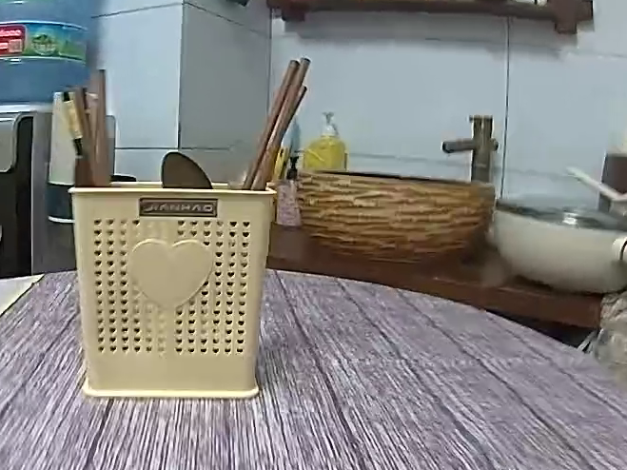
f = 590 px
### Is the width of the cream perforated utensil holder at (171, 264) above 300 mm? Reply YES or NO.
NO

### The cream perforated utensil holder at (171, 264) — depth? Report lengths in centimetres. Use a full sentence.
Seen from the camera, the cream perforated utensil holder at (171, 264) lies at a depth of 40 cm.

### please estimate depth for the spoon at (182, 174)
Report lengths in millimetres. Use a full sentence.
The distance between the lens and the spoon at (182, 174) is 435 mm.

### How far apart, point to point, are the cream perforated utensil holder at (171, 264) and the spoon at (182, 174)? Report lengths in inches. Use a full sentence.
Measured point to point, the cream perforated utensil holder at (171, 264) and the spoon at (182, 174) are 3 in apart.

